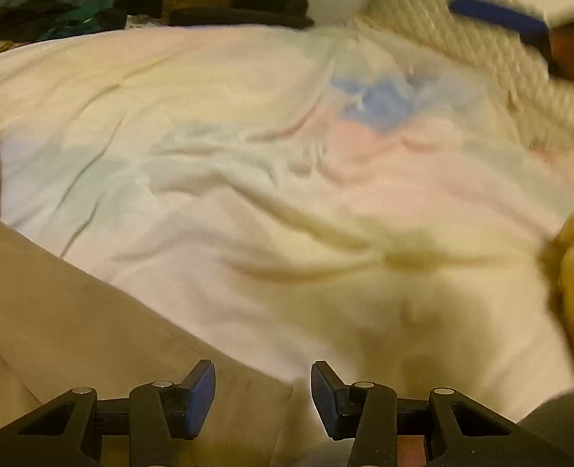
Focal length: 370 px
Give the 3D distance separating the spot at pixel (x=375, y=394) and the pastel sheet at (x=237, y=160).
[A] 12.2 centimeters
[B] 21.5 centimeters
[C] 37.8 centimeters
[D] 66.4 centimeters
B
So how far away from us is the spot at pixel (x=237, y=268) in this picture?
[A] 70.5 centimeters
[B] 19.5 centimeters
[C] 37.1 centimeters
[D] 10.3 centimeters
B
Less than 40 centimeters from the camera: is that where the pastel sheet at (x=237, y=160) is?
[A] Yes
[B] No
A
